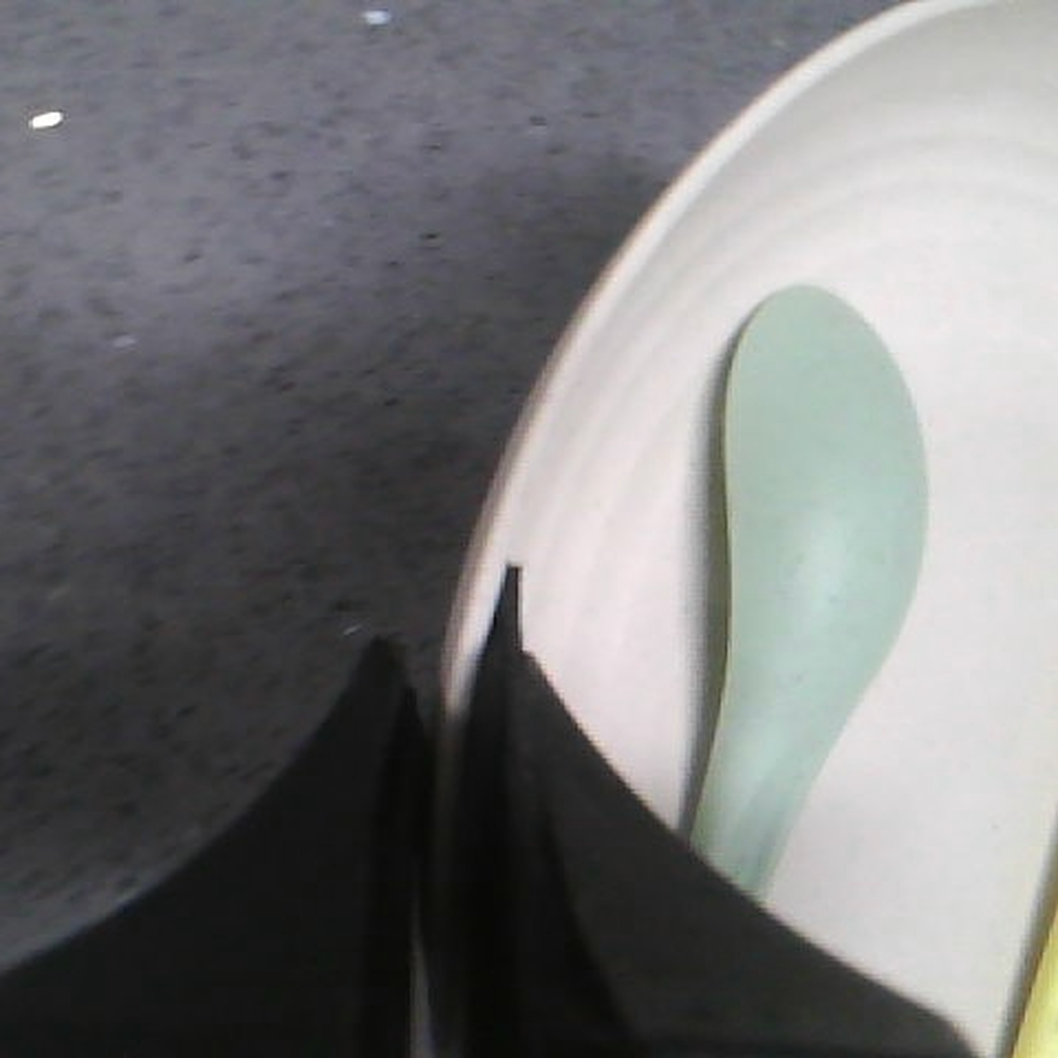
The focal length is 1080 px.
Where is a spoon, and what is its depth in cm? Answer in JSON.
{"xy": [823, 446], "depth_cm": 18.0}
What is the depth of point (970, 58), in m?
0.16
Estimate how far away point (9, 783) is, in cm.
20.2
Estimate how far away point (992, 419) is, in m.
0.20
